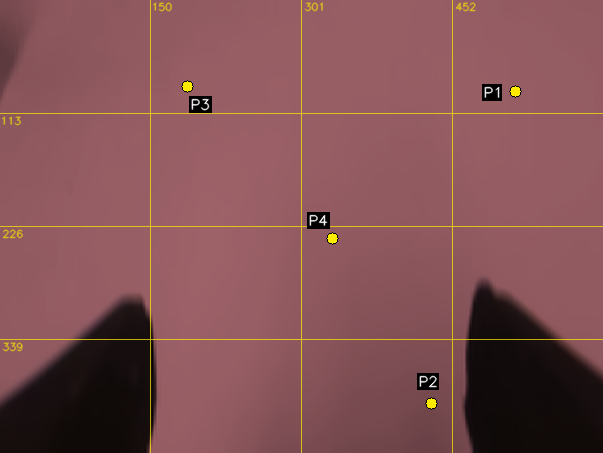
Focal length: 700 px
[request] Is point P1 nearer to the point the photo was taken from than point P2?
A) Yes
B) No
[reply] B) No
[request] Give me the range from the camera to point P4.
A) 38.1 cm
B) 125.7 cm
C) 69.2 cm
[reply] A) 38.1 cm
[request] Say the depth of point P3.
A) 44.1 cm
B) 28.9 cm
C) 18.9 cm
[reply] A) 44.1 cm
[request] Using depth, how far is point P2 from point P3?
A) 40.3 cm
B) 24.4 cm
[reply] B) 24.4 cm
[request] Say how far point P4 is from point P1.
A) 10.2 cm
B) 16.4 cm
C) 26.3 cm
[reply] B) 16.4 cm
